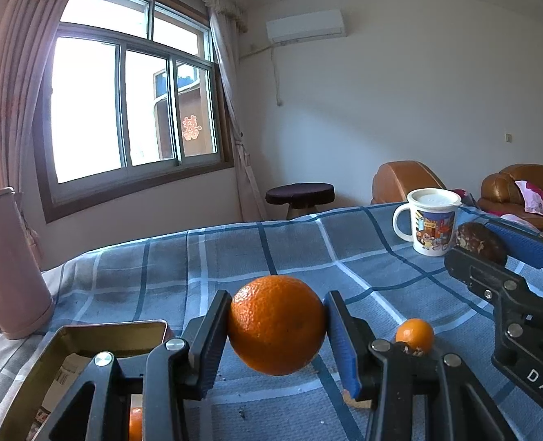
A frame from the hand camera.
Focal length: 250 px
Figure out whether pixel (360,78) or pixel (356,410) is nearer the camera. Tell me briefly.
For pixel (356,410) versus pixel (360,78), closer to the camera is pixel (356,410).
Figure out whether pixel (473,137) or pixel (104,123) is nearer the camera. Tell me briefly.
For pixel (104,123) versus pixel (473,137), closer to the camera is pixel (104,123).
Figure out whether pixel (188,341) or pixel (330,111) is nearer the camera. Tell me briefly.
For pixel (330,111) versus pixel (188,341), closer to the camera is pixel (188,341).
I need the actual distance from pixel (310,23) to pixel (330,111), not the on-screen one. [meters] Tell me briefly.
A straight line from pixel (310,23) to pixel (330,111) would be 0.99 meters long.
